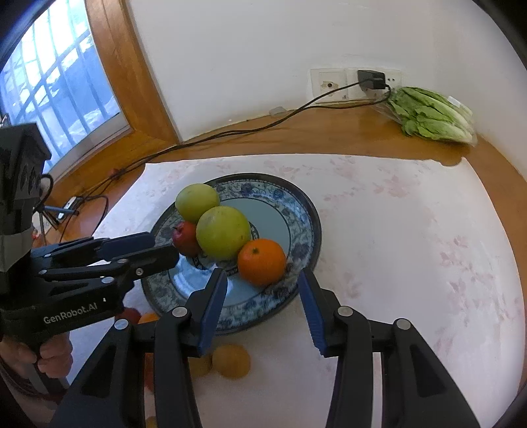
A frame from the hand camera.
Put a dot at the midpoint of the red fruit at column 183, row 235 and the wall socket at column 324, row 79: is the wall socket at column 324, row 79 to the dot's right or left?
Right
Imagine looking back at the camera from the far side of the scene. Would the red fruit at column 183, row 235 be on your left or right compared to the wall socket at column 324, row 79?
Right
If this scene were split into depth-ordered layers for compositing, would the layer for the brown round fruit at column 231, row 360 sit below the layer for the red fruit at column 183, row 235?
No
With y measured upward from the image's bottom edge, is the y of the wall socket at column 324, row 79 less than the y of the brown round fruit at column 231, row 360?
No
